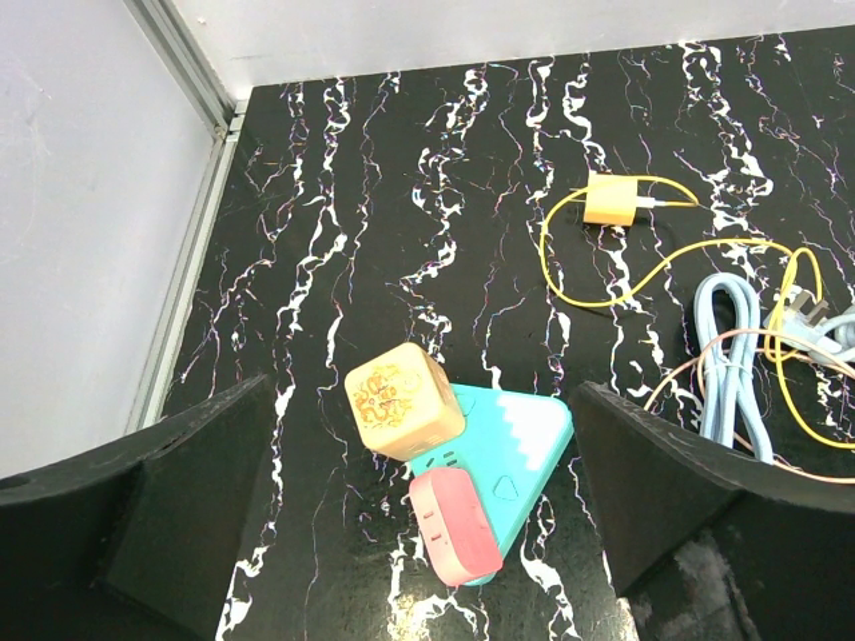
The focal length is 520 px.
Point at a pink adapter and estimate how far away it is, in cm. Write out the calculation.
Pixel: (456, 528)
Opposite edges: (431, 470), (474, 579)
Apparent size = √((474 − 431)² + (579 − 470)²) = 117 px
Actual size ≈ 6.3 cm
Distance from the camera = focal length × actual size / apparent size = 520 × 6.3 / 117 = 28.0 cm
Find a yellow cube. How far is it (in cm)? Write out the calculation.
Pixel: (405, 407)
Opposite edges: (379, 356), (425, 450)
Apparent size = √((425 − 379)² + (450 − 356)²) = 105 px
Actual size ≈ 7.0 cm
Distance from the camera = focal length × actual size / apparent size = 520 × 7.0 / 105 = 34.7 cm
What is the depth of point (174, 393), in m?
0.46
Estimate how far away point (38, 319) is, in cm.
40.7
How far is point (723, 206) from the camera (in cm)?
45.8
